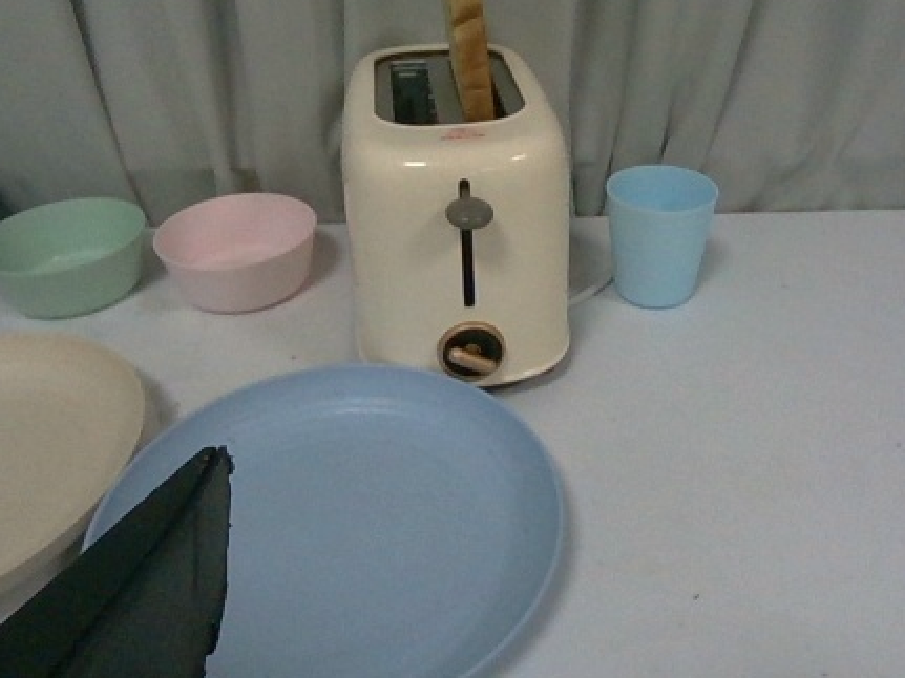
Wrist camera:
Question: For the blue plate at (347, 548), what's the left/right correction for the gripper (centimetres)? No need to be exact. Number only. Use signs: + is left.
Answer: 7

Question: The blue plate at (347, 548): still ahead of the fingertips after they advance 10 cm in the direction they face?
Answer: Yes.

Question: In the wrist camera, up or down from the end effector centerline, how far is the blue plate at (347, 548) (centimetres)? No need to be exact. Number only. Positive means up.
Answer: -25

